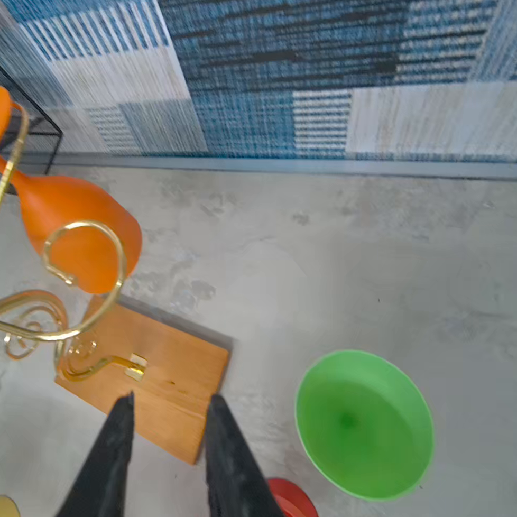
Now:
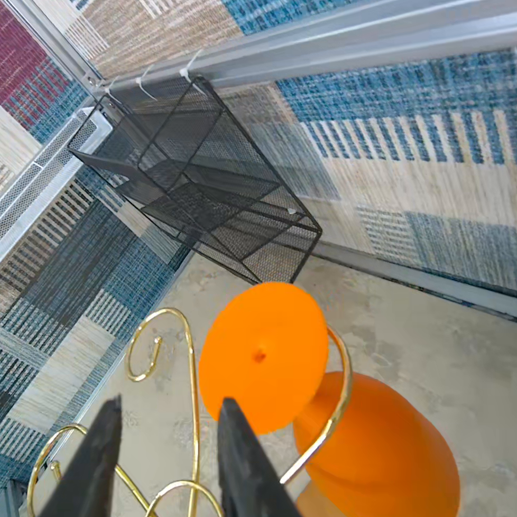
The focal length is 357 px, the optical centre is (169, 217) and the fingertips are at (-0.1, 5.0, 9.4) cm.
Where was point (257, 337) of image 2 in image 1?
out of view
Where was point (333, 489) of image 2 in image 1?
[39, 245]
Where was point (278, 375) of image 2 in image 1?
out of view
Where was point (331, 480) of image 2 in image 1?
[37, 239]
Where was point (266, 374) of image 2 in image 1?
out of view
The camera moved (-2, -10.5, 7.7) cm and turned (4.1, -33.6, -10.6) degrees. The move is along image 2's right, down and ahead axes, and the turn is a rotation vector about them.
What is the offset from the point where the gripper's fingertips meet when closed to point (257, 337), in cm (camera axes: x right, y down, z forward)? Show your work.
Same point in image 1: out of view, so can't triangulate
Depth by eye ≈ 18.7 cm
Right of the camera ≈ 4.6 cm
Down from the camera ≈ 5.8 cm
Offset = (right, down, depth) − fingertips = (4.6, 5.8, 18.7) − (-0.1, 5.0, 9.4) = (4.7, 0.8, 9.3) cm
Would closing now pinch that exact spot? no
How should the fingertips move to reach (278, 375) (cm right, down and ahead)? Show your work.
Same point in image 1: out of view, so can't triangulate
Depth by eye ≈ 16.7 cm
Right of the camera ≈ 5.1 cm
Down from the camera ≈ 6.9 cm
Offset = (right, down, depth) − fingertips = (5.1, 6.9, 16.7) − (-0.1, 5.0, 9.4) = (5.2, 1.9, 7.3) cm
Would closing now pinch that exact spot? no
